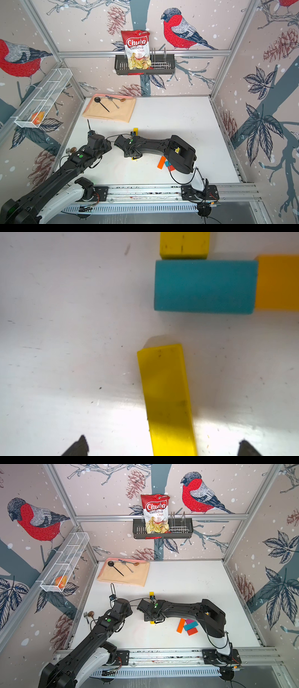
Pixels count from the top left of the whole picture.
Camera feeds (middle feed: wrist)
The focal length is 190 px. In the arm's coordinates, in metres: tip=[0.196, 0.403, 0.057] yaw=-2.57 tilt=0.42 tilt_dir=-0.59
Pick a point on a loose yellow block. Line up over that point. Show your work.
Loose yellow block: pixel (167, 416)
Spot straight below the gripper: (165, 422)
Offset right in the picture: about 0.000 m
Offset up in the picture: about 0.004 m
Picture right, in the arm's axes = (cos(yaw), sin(yaw)) = (cos(-2.57), sin(-2.57)) = (-0.841, -0.541)
Picture up, in the arm's axes = (-sin(yaw), cos(yaw)) = (0.541, -0.841)
Move = offset right * picture right + offset up * picture up = 0.000 * (-0.841, -0.541) + 0.004 * (0.541, -0.841) = (0.002, -0.003) m
New position = tip + move = (0.196, 0.403) + (0.002, -0.003) = (0.198, 0.400) m
Length of the move = sqrt(0.002^2 + (-0.003)^2) = 0.004 m
Lined up already (within 0.02 m)? 0.004 < 0.02, so yes
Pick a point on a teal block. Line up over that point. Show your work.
Teal block: pixel (204, 286)
Spot straight below the gripper: (165, 422)
Offset right in the picture: about 0.022 m
Offset up in the picture: about 0.083 m
Picture right, in the arm's axes = (cos(yaw), sin(yaw)) = (cos(-2.57), sin(-2.57)) = (-0.841, -0.541)
Picture up, in the arm's axes = (-sin(yaw), cos(yaw)) = (0.541, -0.841)
Move = offset right * picture right + offset up * picture up = 0.022 * (-0.841, -0.541) + 0.083 * (0.541, -0.841) = (0.026, -0.082) m
New position = tip + move = (0.196, 0.403) + (0.026, -0.082) = (0.222, 0.321) m
Length of the move = sqrt(0.026^2 + (-0.082)^2) = 0.086 m
Lined up already (within 0.02 m)? 0.086 >= 0.02, so no
